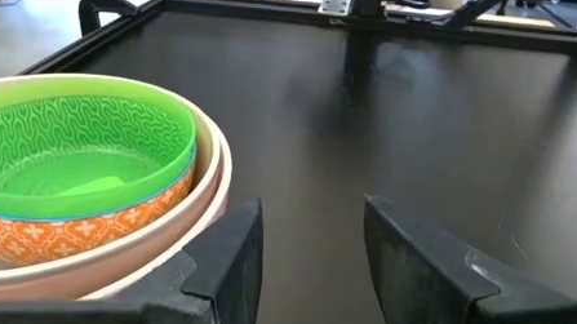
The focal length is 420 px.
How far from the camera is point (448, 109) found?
0.498m

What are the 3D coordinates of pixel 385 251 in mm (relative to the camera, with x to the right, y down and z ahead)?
(21, 19, 91)

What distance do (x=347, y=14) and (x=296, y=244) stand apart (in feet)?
1.727

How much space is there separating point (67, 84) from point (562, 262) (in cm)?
36.7

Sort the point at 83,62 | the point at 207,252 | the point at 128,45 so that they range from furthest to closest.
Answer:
the point at 128,45, the point at 83,62, the point at 207,252

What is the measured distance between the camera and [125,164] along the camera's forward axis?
263mm

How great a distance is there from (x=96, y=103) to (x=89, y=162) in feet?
0.124

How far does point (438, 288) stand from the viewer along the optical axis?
0.068 m

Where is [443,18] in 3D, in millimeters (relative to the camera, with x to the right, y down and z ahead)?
(265, -246, 711)

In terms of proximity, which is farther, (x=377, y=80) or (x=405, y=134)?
(x=377, y=80)

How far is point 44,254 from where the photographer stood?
0.172m

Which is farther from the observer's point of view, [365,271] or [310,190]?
[310,190]

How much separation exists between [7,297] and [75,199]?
1.68 inches

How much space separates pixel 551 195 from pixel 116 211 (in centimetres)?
36.7

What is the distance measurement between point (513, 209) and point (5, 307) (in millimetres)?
387

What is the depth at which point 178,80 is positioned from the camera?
0.516 metres

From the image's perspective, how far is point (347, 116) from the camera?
0.469m

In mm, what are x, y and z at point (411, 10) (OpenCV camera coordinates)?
(212, -262, 718)

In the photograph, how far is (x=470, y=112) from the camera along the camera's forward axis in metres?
0.492

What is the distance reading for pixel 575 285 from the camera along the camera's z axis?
0.296 meters

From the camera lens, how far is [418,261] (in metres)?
0.074

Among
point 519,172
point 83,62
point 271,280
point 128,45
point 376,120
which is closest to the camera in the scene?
point 271,280

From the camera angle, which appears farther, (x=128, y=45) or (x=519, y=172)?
(x=128, y=45)
